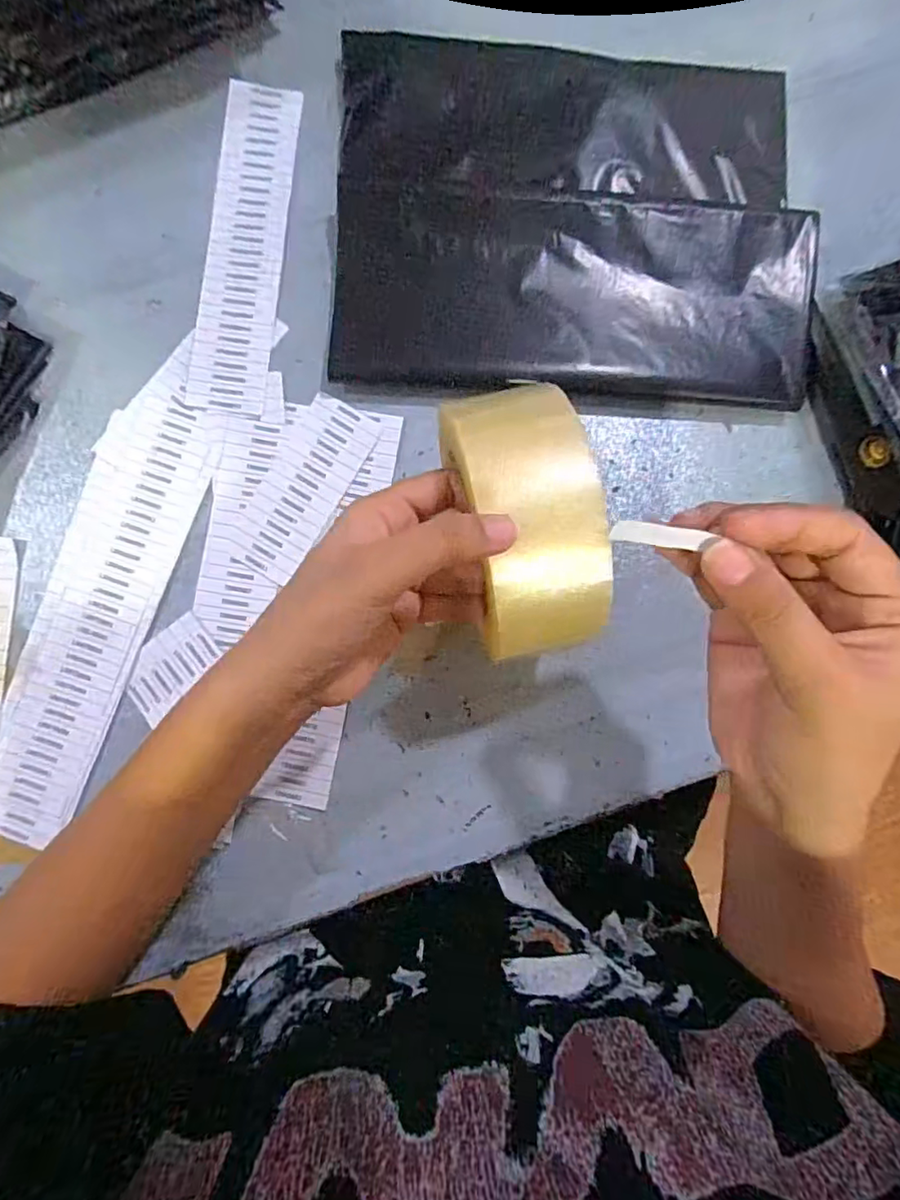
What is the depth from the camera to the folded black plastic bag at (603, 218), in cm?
33.5
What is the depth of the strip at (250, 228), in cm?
33.4
